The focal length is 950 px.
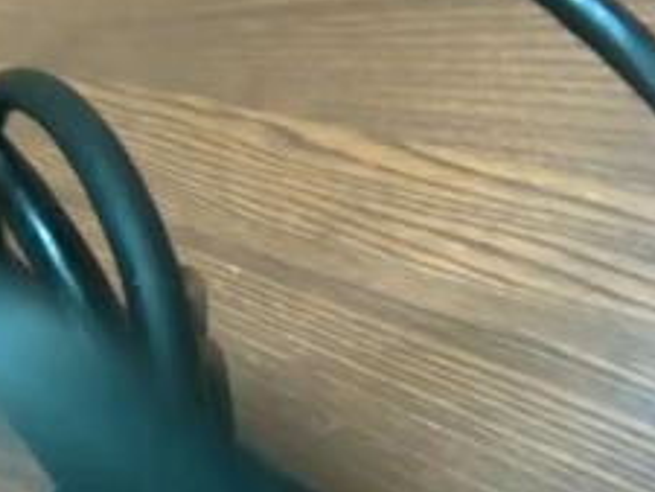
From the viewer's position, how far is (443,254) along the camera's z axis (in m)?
0.42

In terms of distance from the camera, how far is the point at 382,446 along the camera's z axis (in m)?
0.39

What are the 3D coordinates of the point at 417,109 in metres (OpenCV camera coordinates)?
(0.041, -0.065, 0.452)

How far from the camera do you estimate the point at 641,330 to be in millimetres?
368

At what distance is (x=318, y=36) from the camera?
0.50 meters

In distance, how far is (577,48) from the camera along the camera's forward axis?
42.8cm

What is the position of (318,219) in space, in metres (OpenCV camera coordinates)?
(-0.006, -0.013, 0.454)

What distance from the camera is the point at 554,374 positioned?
1.231ft

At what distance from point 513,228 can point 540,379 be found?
0.215 feet

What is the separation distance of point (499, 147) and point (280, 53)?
143mm

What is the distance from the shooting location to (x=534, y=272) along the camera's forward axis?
39.6cm

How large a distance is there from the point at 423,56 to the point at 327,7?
0.07 metres

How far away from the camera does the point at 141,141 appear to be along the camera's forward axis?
1.743ft

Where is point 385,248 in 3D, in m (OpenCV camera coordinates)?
(0.024, 0.001, 0.430)

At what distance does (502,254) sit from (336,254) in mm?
76

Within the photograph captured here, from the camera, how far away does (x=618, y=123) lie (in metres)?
0.40
